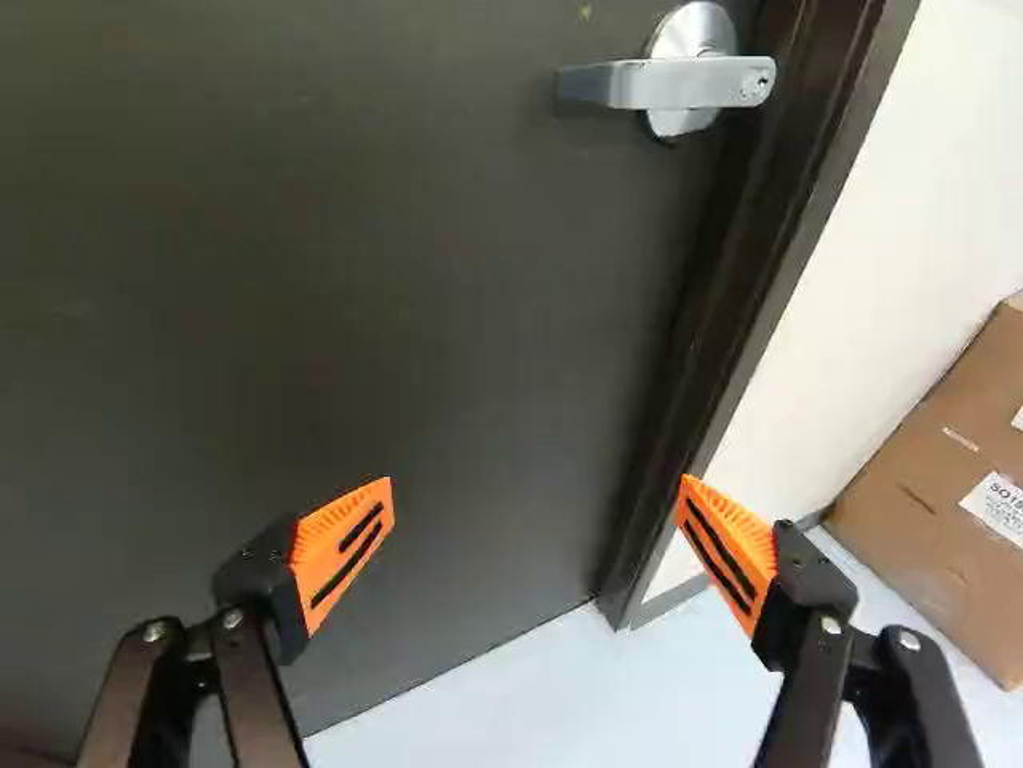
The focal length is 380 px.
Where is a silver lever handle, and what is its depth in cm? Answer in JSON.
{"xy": [691, 76], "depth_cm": 21.5}
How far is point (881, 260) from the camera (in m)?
0.396
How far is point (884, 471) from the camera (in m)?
0.869
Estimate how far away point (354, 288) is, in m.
0.269
